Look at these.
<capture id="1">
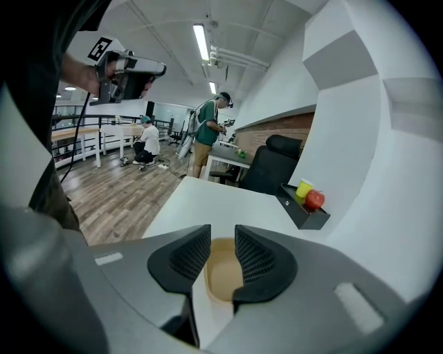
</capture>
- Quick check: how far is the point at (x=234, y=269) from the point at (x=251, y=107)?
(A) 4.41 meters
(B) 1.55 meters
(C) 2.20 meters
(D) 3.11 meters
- (D) 3.11 meters
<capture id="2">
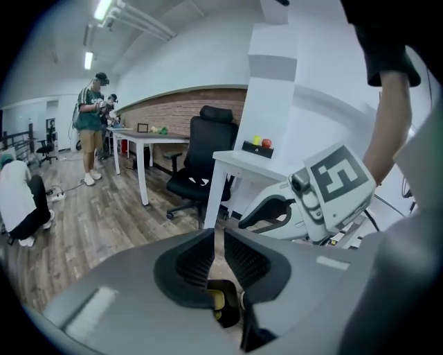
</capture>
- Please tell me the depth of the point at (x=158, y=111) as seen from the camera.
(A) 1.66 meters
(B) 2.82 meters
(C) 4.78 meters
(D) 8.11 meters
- (A) 1.66 meters
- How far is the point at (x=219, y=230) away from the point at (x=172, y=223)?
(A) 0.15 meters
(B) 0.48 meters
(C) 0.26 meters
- (B) 0.48 meters
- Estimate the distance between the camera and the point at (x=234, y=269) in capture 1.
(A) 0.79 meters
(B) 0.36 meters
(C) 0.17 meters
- (C) 0.17 meters
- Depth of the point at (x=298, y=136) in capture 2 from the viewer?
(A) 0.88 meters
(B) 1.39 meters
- (A) 0.88 meters
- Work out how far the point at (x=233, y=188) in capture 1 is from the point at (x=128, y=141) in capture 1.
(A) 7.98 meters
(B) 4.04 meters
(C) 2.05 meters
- (B) 4.04 meters
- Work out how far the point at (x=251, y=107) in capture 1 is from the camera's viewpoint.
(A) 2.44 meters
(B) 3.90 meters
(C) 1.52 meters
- (A) 2.44 meters
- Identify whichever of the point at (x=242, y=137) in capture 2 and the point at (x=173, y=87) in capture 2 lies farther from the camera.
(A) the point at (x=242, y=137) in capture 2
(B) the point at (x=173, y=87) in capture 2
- (B) the point at (x=173, y=87) in capture 2
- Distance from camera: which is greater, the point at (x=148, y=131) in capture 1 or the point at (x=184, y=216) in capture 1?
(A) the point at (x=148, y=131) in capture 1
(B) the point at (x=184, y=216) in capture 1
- (A) the point at (x=148, y=131) in capture 1
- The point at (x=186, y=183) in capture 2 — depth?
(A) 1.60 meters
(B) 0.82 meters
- (B) 0.82 meters
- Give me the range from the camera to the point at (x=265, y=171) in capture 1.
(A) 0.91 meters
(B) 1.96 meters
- (A) 0.91 meters
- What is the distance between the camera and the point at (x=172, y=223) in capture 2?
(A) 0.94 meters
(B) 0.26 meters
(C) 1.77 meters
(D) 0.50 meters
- (A) 0.94 meters
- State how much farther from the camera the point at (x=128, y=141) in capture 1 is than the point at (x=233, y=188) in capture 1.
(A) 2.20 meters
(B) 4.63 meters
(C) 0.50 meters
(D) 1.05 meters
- (A) 2.20 meters
